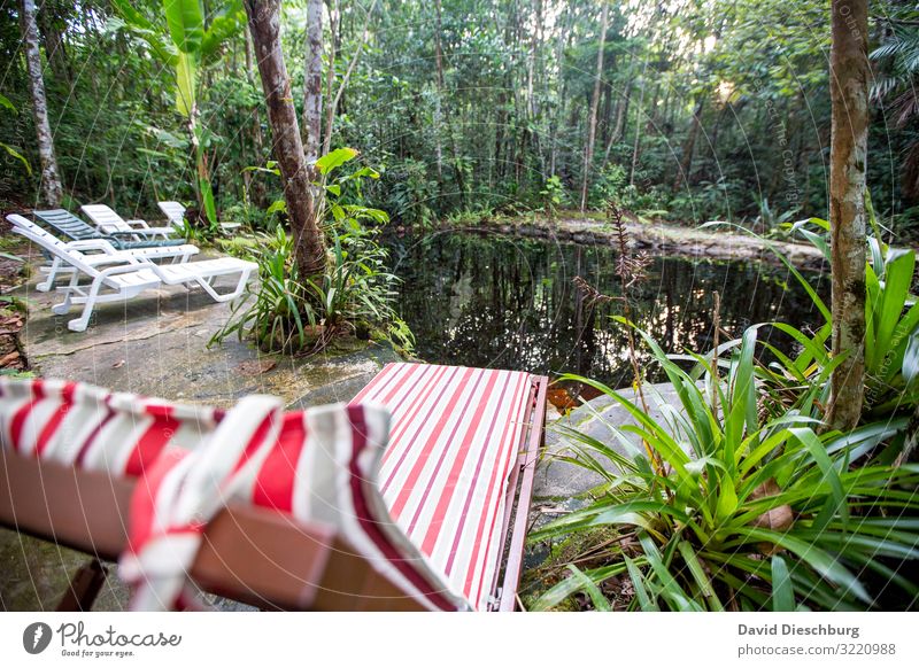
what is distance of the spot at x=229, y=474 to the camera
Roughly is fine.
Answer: The spot at x=229, y=474 sits about 60 cm away.
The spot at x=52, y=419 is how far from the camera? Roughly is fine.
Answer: Estimated at 63 cm.
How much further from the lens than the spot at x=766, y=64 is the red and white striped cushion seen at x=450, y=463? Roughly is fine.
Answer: Approximately 33 cm.
